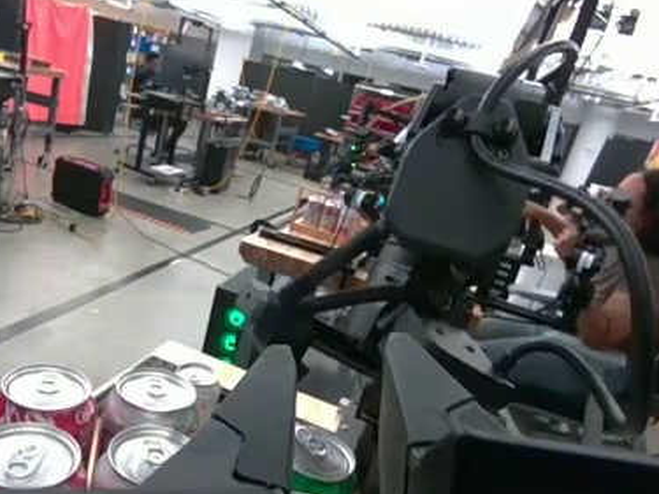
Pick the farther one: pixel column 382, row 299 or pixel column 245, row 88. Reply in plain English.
Pixel column 245, row 88 is the more distant one.
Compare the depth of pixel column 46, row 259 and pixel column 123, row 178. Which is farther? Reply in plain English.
Pixel column 123, row 178 is the more distant one.
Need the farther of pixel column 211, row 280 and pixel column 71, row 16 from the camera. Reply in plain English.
Pixel column 71, row 16 is the more distant one.
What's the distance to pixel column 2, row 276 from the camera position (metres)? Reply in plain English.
Estimated at 3.02 metres.
